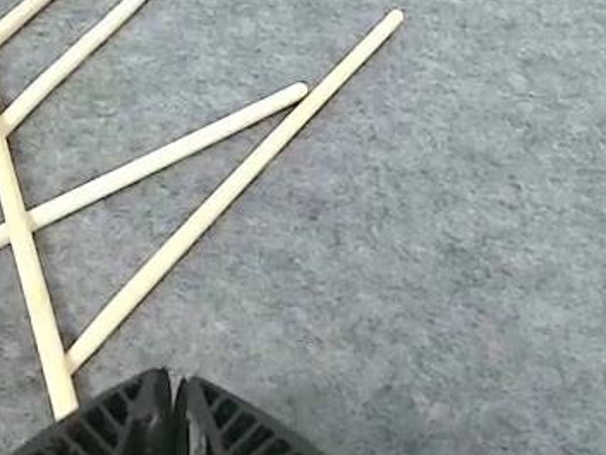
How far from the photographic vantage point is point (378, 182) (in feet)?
0.798

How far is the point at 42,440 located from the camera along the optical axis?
0.350ft

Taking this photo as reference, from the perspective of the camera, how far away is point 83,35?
0.255m

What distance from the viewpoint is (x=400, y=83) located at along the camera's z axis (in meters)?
0.268

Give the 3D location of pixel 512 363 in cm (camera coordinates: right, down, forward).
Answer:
(5.7, 3.7, 21.7)

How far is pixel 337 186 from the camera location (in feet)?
0.787

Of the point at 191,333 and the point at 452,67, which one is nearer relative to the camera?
the point at 191,333

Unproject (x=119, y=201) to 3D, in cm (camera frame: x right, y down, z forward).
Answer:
(-5.3, -0.8, 22.1)

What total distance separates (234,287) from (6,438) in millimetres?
71

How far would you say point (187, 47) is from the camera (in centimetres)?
26.1

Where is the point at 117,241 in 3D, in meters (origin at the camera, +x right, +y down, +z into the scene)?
(-0.052, 0.004, 0.213)

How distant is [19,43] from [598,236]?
193 millimetres

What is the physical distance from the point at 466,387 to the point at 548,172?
8.4 centimetres

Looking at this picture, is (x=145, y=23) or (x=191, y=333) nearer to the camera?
(x=191, y=333)

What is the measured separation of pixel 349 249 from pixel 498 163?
2.45 inches

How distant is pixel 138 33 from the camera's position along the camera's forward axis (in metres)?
0.262

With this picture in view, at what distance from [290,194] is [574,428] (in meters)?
0.100

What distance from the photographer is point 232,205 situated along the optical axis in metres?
0.229

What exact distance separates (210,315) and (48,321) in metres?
0.042

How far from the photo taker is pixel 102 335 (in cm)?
19.3
